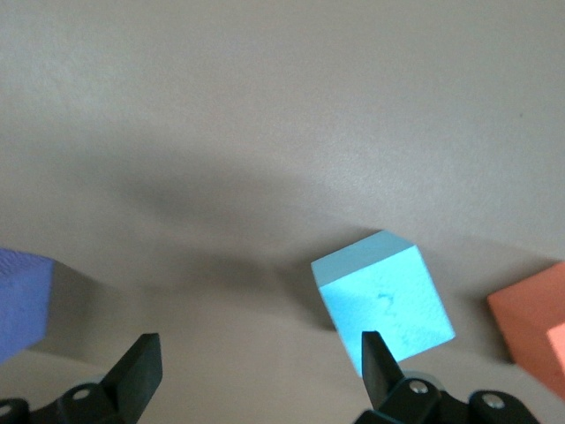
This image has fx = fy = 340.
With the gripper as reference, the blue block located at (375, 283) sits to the right.
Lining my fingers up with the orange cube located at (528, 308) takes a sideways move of 7 in to the right.
